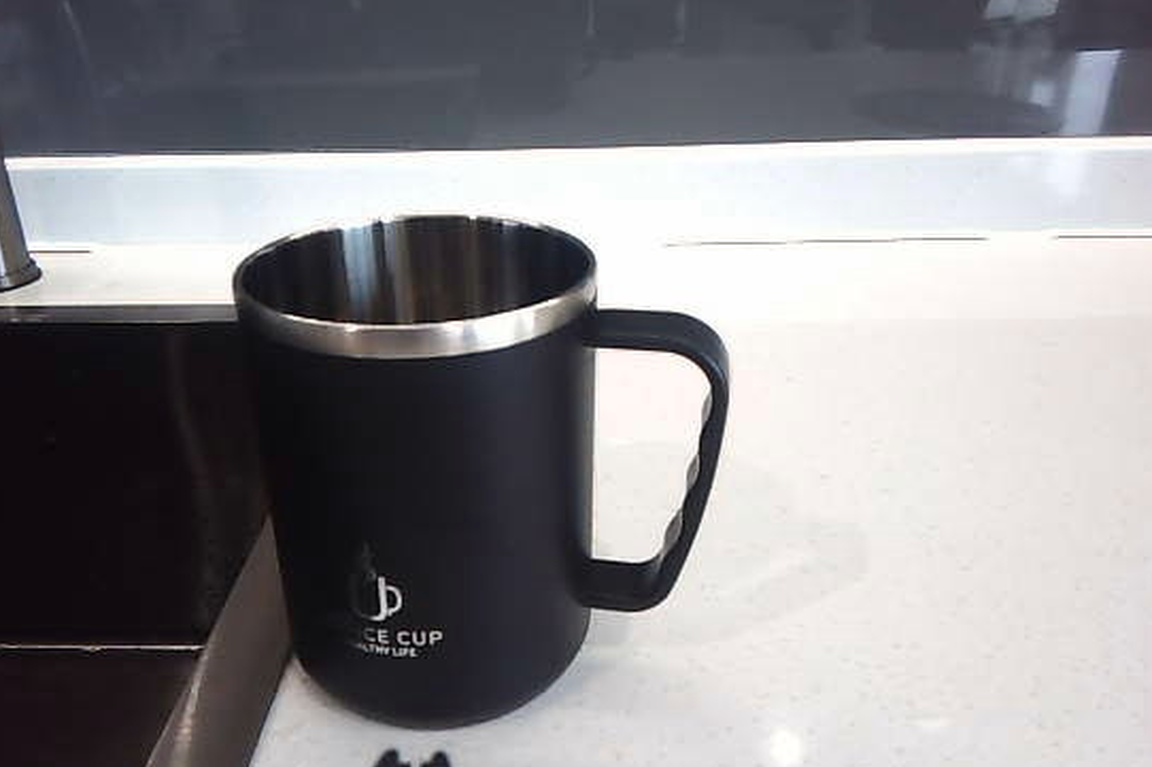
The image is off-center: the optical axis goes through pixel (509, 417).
Q1. In centimetres, what is the displacement from the camera's optical center to the mug? Use the axes x right, y down, z forward.
A1. (-1.8, 1.2, 20.2)

